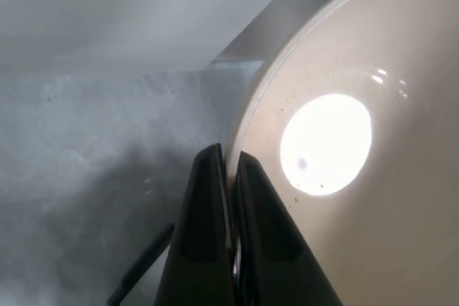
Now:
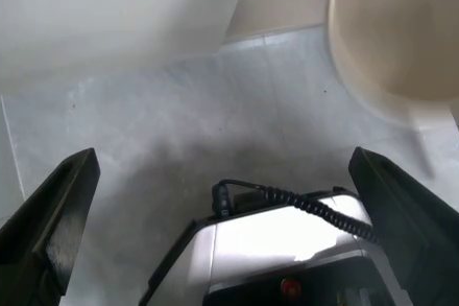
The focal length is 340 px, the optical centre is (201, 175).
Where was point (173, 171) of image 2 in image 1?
[142, 176]
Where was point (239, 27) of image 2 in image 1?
[223, 51]
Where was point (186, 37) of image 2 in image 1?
[180, 52]
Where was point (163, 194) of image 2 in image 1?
[129, 197]
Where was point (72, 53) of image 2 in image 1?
[70, 50]
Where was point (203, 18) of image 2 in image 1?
[203, 40]
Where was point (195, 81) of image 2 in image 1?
[172, 93]
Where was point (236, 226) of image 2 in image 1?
hidden
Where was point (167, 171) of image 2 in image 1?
[136, 175]
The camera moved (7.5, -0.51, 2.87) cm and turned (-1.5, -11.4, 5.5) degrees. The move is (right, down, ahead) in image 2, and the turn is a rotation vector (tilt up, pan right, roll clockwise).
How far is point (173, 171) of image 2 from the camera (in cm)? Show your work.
Same point in image 1: (142, 176)
Lens distortion: small
With the camera's turn undone = (142, 176) rotated by (1.5, 11.4, -5.5) degrees = (210, 169)
Parallax in x = 210 - 173 = 37 px
Pixels from centre = 210 - 201 = 9 px
Depth = (focal length × move right - pixels from centre × move ahead) / parallax = (340 × 7.5 - 9 × 2.87) / 37 = (2550 - 25.83) / 37 = 2524.17 / 37 = 68.2 cm
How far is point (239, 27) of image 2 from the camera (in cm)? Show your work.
Same point in image 1: (223, 51)
Lens distortion: small
With the camera's turn undone = (223, 51) rotated by (1.5, 11.4, -5.5) degrees = (280, 32)
Parallax in x = 280 - 239 = 41 px
Pixels from centre = 280 - 201 = 79 px
Depth = (focal length × move right - pixels from centre × move ahead) / parallax = (340 × 7.5 - 79 × 2.87) / 41 = (2550 - 226.73) / 41 = 2323.27 / 41 = 56.7 cm
